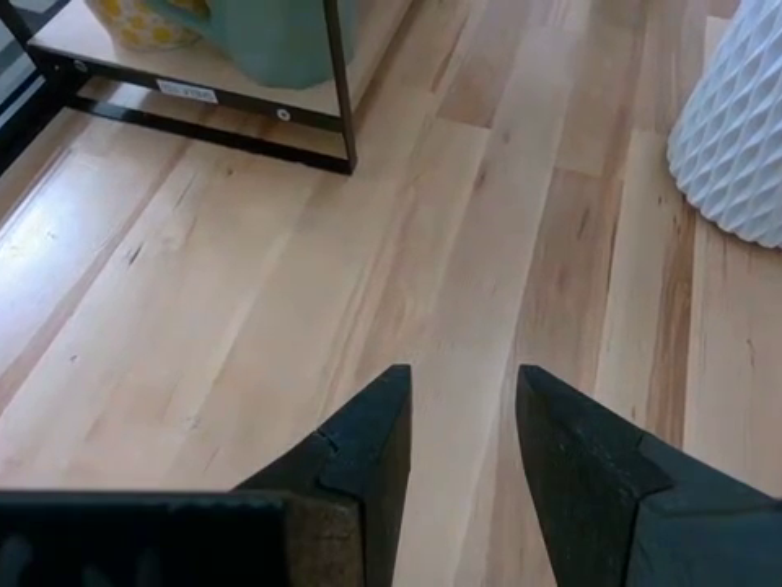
the yellow-dotted mug near 144,31 horizontal side vs hand:
left
lateral correction for the handle near 197,26:
left: 5.0 inches
the yellow-dotted mug near 144,31 forward distance from tips along the gripper's axis:
9.1 inches
Up or down in image to aim the jaws at the yellow-dotted mug near 144,31:
up
fingertip approach offset of the handle near 197,26:
8.1 inches
